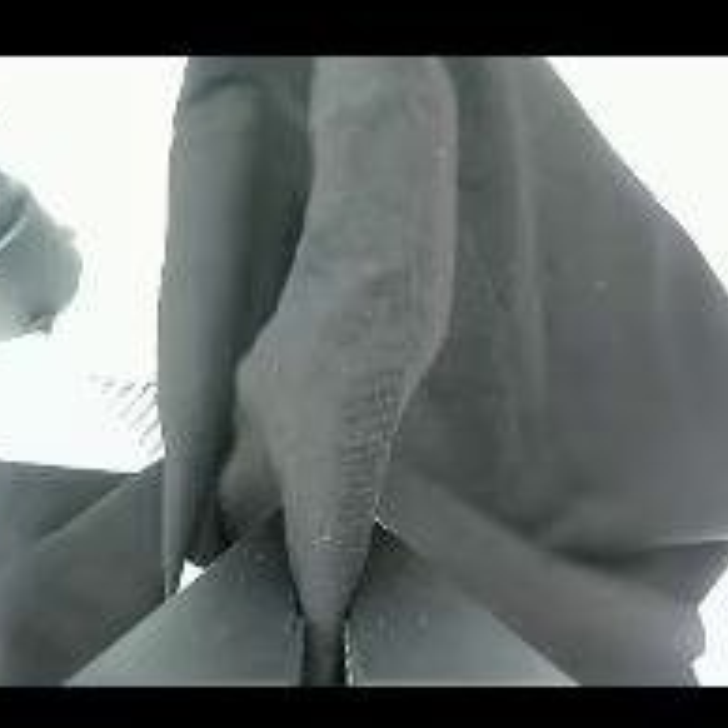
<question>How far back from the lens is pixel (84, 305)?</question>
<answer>Pixel (84, 305) sits about 66.3 centimetres away.</answer>
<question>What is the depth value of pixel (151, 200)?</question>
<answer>Its depth is about 72.7 centimetres.</answer>
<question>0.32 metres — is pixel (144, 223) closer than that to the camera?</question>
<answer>no</answer>
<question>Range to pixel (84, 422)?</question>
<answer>57.9 centimetres from the camera.</answer>
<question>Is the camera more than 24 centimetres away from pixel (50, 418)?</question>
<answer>yes</answer>
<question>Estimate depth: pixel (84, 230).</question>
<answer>The depth is 72.7 centimetres.</answer>
